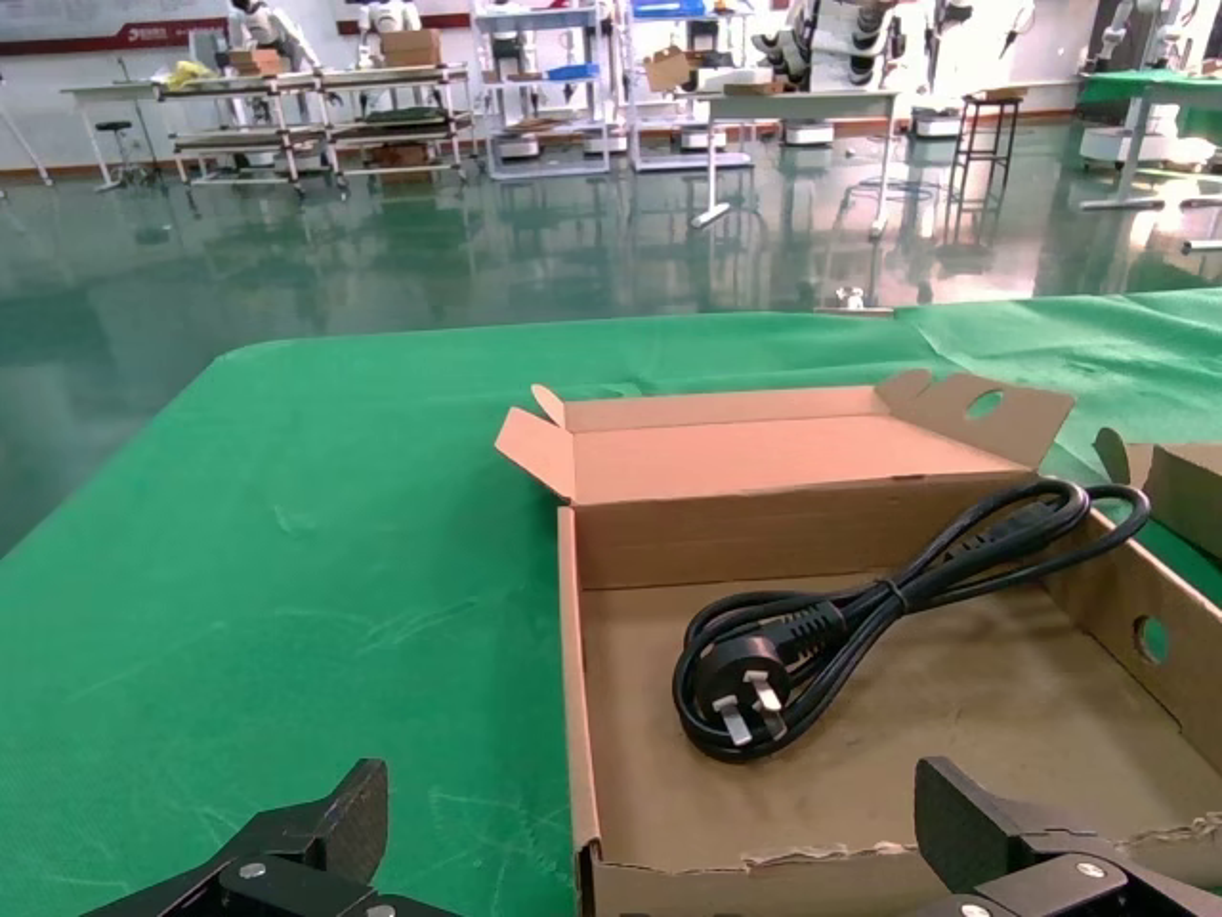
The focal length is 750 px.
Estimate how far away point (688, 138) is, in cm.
494.1
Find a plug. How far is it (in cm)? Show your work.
Position in the image: (739, 673)
Edge pixels: (698, 701), (789, 680)
Apparent size = √((789 − 698)² + (701 − 680)²) = 93 px
Actual size ≈ 3.6 cm
Distance = focal length × actual size ÷ apparent size = 750 × 3.6 ÷ 93 = 29.0 cm
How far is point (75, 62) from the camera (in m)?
4.80
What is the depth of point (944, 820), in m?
0.13
